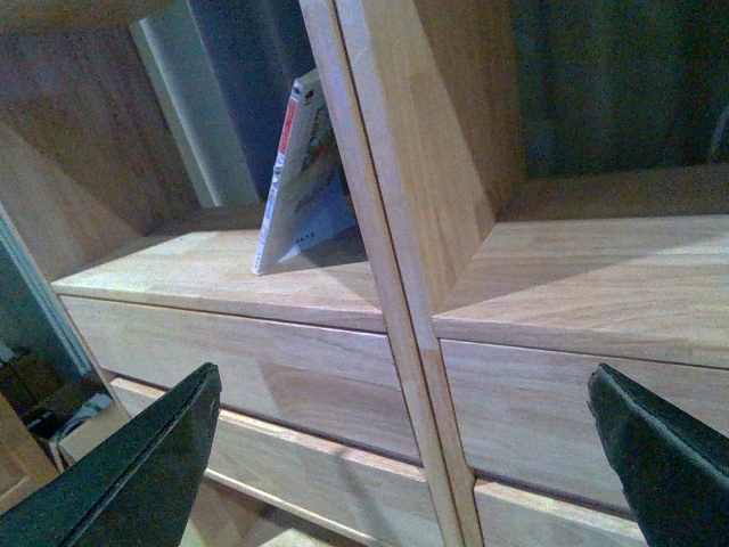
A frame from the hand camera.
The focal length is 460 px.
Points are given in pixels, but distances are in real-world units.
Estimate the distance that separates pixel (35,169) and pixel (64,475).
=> approximately 30.0 in
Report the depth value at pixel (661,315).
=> approximately 10.8 in
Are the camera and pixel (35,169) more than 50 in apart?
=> no
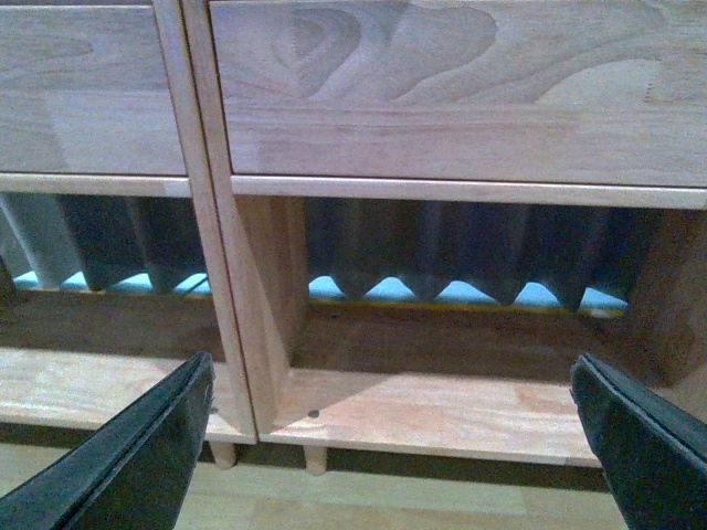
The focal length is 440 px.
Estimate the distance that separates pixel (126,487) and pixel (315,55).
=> approximately 12.8 in
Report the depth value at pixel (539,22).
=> approximately 12.0 in
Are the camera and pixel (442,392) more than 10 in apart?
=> yes
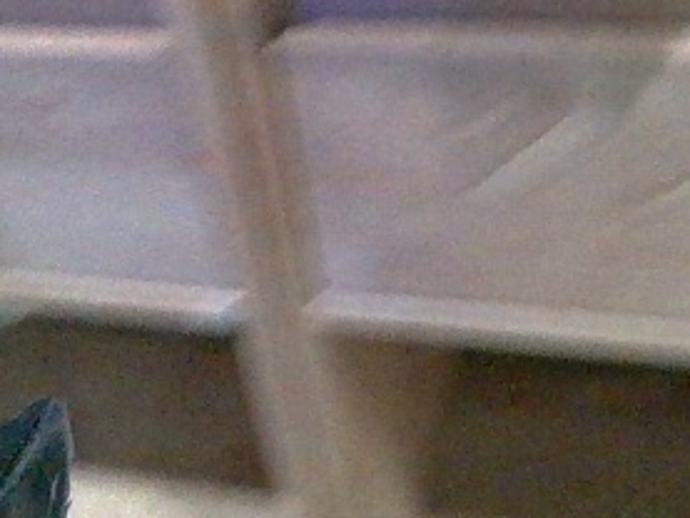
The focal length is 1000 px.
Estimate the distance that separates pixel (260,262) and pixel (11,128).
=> approximately 5.2 in
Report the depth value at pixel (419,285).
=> approximately 18.5 in
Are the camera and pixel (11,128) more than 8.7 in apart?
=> yes
